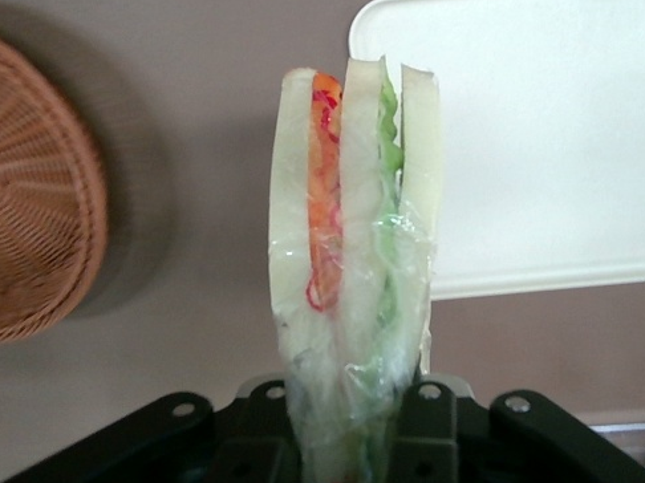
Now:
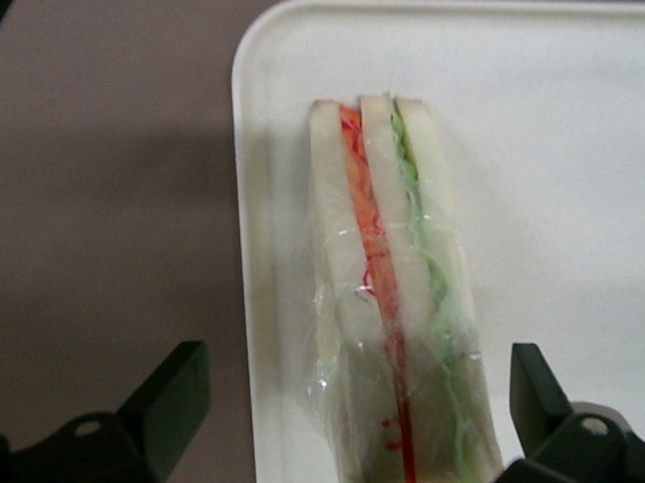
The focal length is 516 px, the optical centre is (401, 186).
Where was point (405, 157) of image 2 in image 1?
moved
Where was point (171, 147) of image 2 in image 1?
hidden
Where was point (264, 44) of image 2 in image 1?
[362, 24]
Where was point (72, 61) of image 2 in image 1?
[266, 46]
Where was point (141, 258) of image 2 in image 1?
hidden
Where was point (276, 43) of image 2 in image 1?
[368, 22]
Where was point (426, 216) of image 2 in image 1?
moved
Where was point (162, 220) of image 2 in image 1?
hidden
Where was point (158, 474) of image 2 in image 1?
on the gripper
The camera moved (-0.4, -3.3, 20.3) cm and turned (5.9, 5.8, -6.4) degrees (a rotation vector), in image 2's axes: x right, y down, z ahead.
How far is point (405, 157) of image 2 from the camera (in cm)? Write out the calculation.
Same point in image 1: it moved, so can't triangulate
Estimated depth: about 20.2 cm
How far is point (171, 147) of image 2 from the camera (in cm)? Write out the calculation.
Same point in image 1: hidden, so can't triangulate
Estimated depth: about 22.2 cm
